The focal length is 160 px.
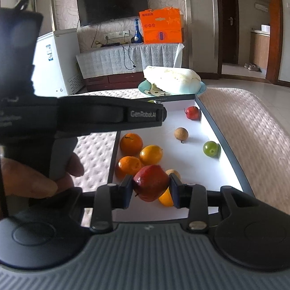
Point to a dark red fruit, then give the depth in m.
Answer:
(150, 186), 0.115 m

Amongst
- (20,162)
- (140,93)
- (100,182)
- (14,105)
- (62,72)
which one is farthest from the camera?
(62,72)

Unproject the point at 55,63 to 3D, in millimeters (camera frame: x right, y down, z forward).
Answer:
(-1025, -904, 1518)

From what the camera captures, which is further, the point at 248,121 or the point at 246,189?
the point at 248,121

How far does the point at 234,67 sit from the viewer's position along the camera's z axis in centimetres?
243.9

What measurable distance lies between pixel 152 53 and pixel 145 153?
1618 millimetres

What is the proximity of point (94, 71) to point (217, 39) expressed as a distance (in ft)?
5.218

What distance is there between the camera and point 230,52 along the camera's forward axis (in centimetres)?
262.6

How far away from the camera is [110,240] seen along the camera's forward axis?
4.9cm

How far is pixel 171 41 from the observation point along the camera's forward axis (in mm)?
1447

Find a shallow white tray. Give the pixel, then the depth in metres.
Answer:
(194, 169), 0.256 metres

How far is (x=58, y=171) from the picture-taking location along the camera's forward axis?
11.3 centimetres

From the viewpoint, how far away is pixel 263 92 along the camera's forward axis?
5.512 feet

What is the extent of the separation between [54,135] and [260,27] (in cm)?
391.4

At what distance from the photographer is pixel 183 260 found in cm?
4.0

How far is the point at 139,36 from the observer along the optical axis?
167.2 cm

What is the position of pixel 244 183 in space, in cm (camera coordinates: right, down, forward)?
(12.6, 5.0, 18.0)

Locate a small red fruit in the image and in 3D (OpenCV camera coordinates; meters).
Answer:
(192, 112), at (0.106, -0.071, 0.353)

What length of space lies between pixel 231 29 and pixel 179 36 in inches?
79.13

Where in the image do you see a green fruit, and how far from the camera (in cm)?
[211,149], 26.0 cm

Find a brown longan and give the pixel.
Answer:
(181, 133)

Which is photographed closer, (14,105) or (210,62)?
(14,105)
